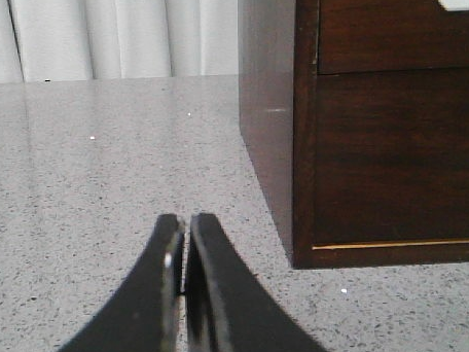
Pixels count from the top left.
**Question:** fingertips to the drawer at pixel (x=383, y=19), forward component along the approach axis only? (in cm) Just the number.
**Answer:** 16.1

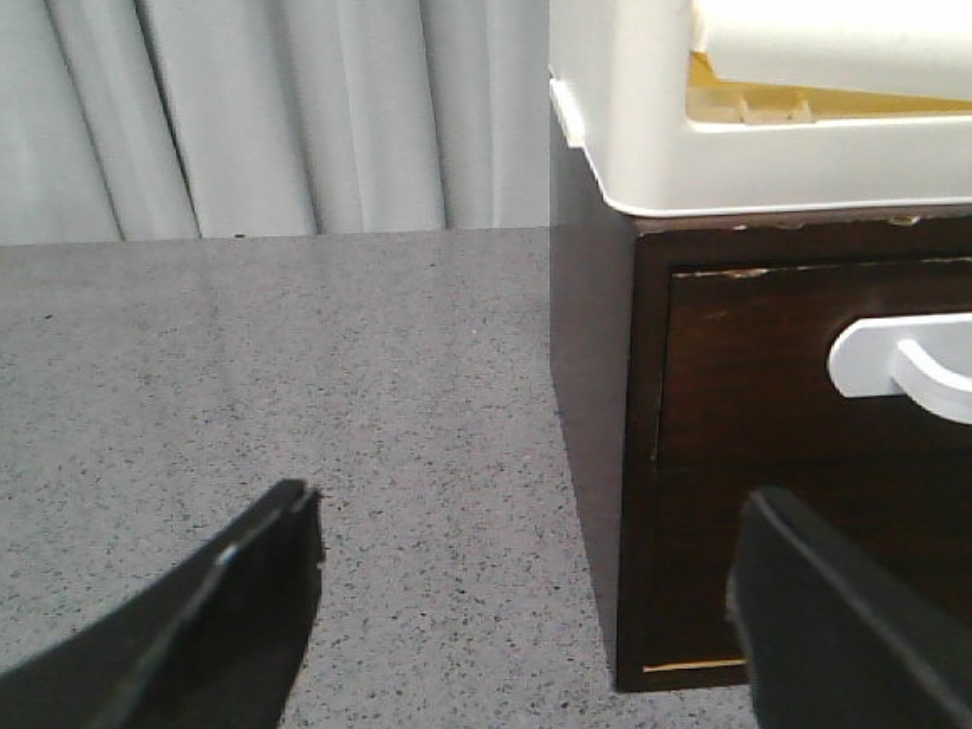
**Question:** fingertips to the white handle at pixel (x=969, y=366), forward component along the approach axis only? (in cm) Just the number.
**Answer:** 15.3

